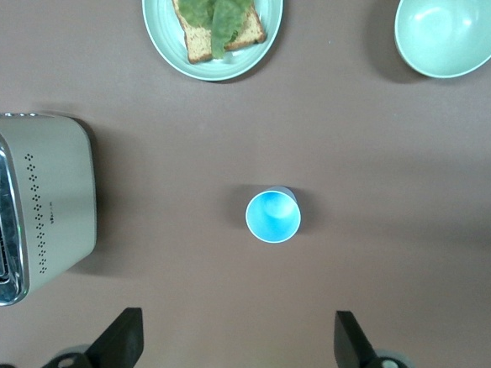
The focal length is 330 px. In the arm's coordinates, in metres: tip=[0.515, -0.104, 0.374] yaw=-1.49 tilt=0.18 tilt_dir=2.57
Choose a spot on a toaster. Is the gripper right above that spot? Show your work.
Toaster: pixel (41, 195)
Spot straight below the gripper: (279, 189)
Offset right in the image ≈ -0.311 m
Offset up in the image ≈ 0.018 m
Image right, in the arm's axes = (cos(yaw), sin(yaw)) = (cos(-1.49), sin(-1.49)) = (0.081, -0.997)
Image up, in the arm's axes = (-sin(yaw), cos(yaw)) = (0.997, 0.081)
Move = offset right × image right + offset up × image up = -0.311 × (0.081, -0.997) + 0.018 × (0.997, 0.081) = (-0.007, 0.312) m
Goal = tip + move = (0.515, -0.104) + (-0.007, 0.312) = (0.508, 0.208) m
Distance to move = √((-0.007)² + 0.312²) = 0.312 m
Lined up (within 0.02 m)? 0.312 ≥ 0.02, so no
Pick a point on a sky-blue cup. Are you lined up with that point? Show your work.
Sky-blue cup: pixel (272, 212)
Spot straight below the gripper: (279, 189)
Offset right in the image ≈ -0.011 m
Offset up in the image ≈ -0.037 m
Image right, in the arm's axes = (cos(yaw), sin(yaw)) = (cos(-1.49), sin(-1.49)) = (0.081, -0.997)
Image up, in the arm's axes = (-sin(yaw), cos(yaw)) = (0.997, 0.081)
Move = offset right × image right + offset up × image up = -0.011 × (0.081, -0.997) + (-0.037) × (0.997, 0.081) = (-0.038, 0.008) m
Goal = tip + move = (0.515, -0.104) + (-0.038, 0.008) = (0.477, -0.096) m
Distance to move = √((-0.038)² + 0.008²) = 0.039 m
Lined up (within 0.02 m)? 0.039 ≥ 0.02, so no
